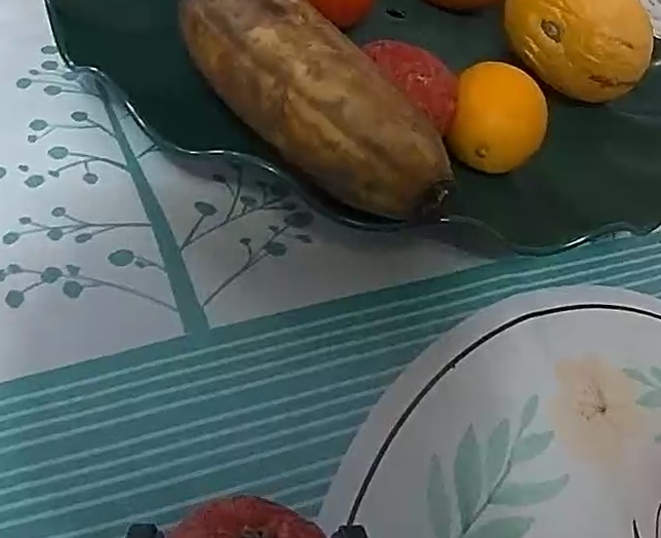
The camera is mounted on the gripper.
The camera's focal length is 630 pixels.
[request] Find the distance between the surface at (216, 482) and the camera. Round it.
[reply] 0.13 m
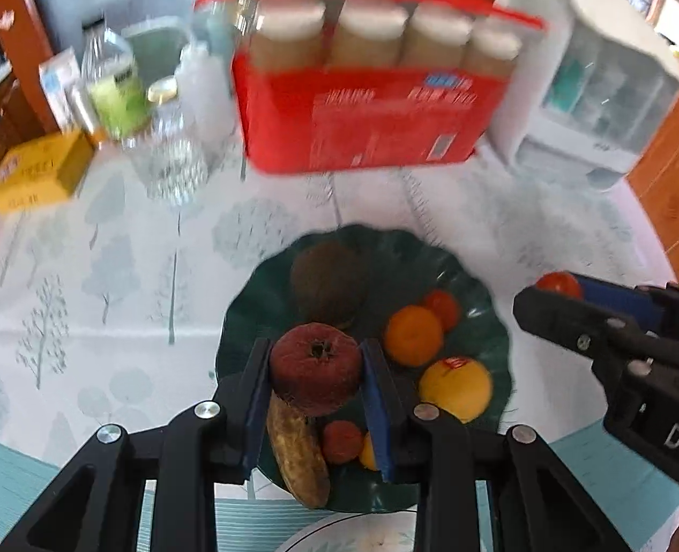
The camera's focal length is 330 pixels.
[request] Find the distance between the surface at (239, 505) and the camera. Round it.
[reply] 0.20 m
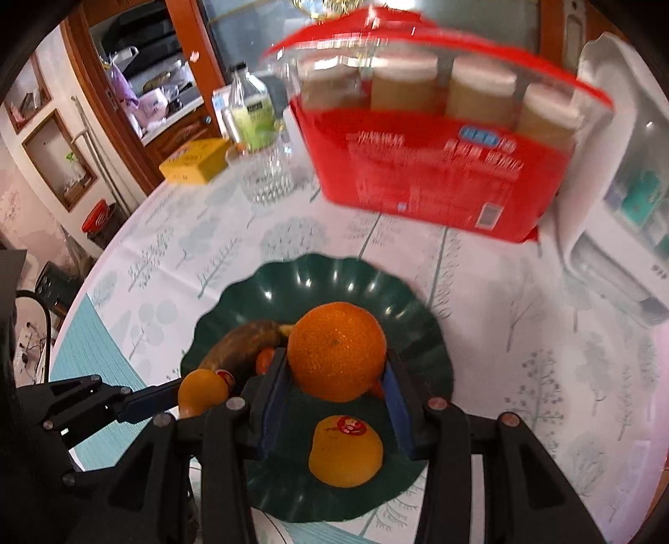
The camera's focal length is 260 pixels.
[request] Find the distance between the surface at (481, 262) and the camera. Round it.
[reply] 0.25 m
